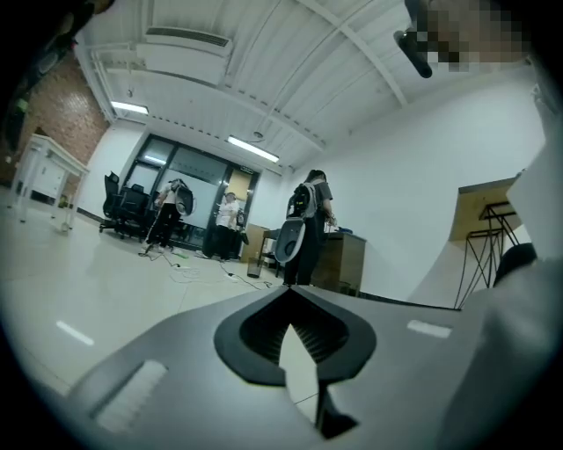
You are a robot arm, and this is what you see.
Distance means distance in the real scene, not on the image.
Between pixel (177, 199) and pixel (250, 268), how far is it? Tell me briefly.

From pixel (250, 268) to pixel (177, 199) it is 1.45 metres.

Give me the range from the camera to pixel (296, 101). Tell me briefly.

Pixel (296, 101) has a depth from the camera of 1.91 metres.

Tell me the distance from the camera to pixel (171, 177). Tell me briefly.

The range from the camera to pixel (171, 177) is 2.78 metres.

Out of pixel (361, 177) and pixel (285, 208), which is closer in? Use a full sentence.

In this photo, of pixel (361, 177) and pixel (285, 208), the one closer to the camera is pixel (361, 177).

Order pixel (311, 118) and pixel (250, 268) by distance to the camera: which is closest? Use a full sentence.

In the comparison between pixel (311, 118) and pixel (250, 268), the closer to the camera is pixel (250, 268).

So how far is pixel (285, 208) from pixel (296, 101)? Tell me briefly.

Between pixel (285, 208) and pixel (296, 101), the distance is 2.42 metres.

Estimate depth: pixel (177, 199). Tell me briefly.

The depth of pixel (177, 199) is 1.55 metres.

